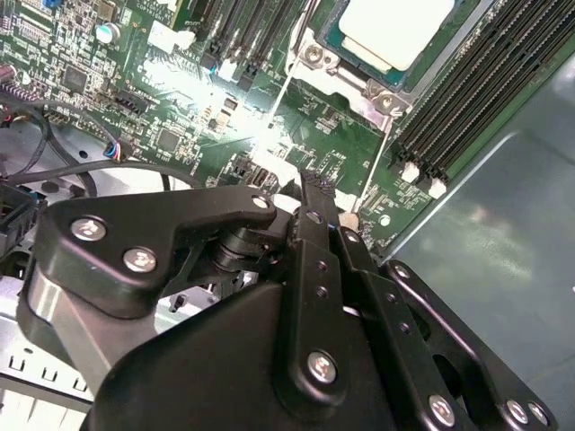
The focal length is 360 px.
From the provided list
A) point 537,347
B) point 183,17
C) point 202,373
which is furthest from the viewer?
point 537,347

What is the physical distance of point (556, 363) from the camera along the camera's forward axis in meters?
0.310

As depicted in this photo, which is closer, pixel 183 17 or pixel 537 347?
pixel 183 17

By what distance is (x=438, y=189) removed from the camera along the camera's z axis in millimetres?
207

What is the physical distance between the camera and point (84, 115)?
208mm

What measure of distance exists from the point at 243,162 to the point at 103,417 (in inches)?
7.21

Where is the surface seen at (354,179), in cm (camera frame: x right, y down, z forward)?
(4.3, -2.2, 22.5)

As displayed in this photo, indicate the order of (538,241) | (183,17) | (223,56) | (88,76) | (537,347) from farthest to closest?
(537,347)
(538,241)
(88,76)
(223,56)
(183,17)

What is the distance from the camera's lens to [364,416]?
0.216 ft

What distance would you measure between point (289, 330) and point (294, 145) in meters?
0.159

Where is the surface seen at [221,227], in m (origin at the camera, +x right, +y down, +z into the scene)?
(-0.018, 0.004, 0.101)

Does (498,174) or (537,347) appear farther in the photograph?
(537,347)

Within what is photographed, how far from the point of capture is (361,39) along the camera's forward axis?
0.173 metres

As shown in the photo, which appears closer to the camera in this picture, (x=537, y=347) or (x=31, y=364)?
(x=31, y=364)

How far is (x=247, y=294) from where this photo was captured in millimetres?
80

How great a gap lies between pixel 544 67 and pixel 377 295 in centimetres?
17.3

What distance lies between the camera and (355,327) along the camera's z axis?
8.8 cm

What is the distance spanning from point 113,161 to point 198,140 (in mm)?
52

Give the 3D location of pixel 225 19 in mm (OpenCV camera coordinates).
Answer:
(-30, -96, 175)

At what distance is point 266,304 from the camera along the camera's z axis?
80 mm

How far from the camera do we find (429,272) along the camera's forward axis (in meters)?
0.251

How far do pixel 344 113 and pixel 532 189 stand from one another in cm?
12.3

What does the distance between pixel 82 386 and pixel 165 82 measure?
0.192m
